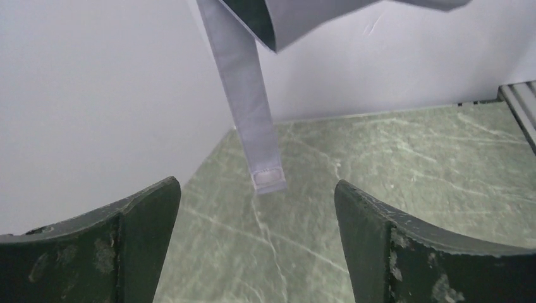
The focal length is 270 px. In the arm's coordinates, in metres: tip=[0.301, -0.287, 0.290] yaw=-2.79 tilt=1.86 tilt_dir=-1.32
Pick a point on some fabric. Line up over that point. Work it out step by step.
Fabric: at (274, 21)
Where the gripper would land: below the picture
Offset right in the picture ≈ 0.034 m
Offset up in the picture ≈ 0.043 m
Picture right, in the arm's axes = (cos(yaw), sin(yaw)) = (cos(-2.79), sin(-2.79)) = (-0.939, -0.344)
Picture up, in the arm's axes = (-sin(yaw), cos(yaw)) = (0.344, -0.939)
Move = offset right · picture right + offset up · picture up = 0.034 · (-0.939, -0.344) + 0.043 · (0.344, -0.939) = (-0.017, -0.052) m
Goal = tip + move = (0.301, -0.287) + (-0.017, -0.052) = (0.284, -0.339) m
Distance to move = √((-0.017)² + (-0.052)²) = 0.055 m
Lined up before the move (within 0.02 m)? 0.055 ≥ 0.02, so no
